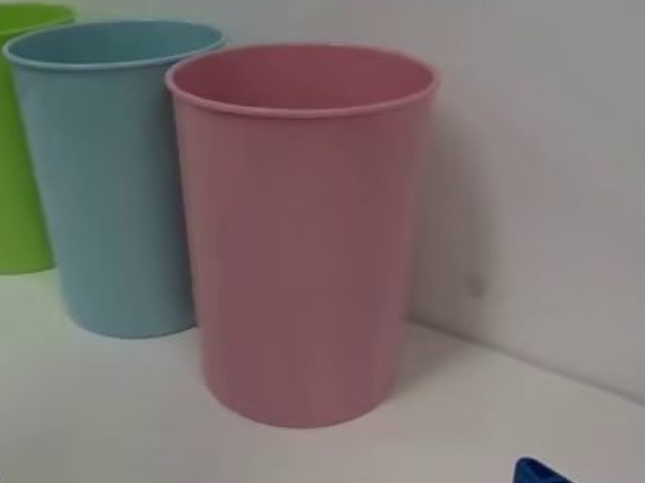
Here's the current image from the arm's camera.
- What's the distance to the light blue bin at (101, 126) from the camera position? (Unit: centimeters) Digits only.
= 46.3
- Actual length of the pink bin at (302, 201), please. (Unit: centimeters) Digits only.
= 26.4
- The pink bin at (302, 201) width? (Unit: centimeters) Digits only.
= 14.0
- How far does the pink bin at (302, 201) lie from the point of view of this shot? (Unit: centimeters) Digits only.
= 37.6
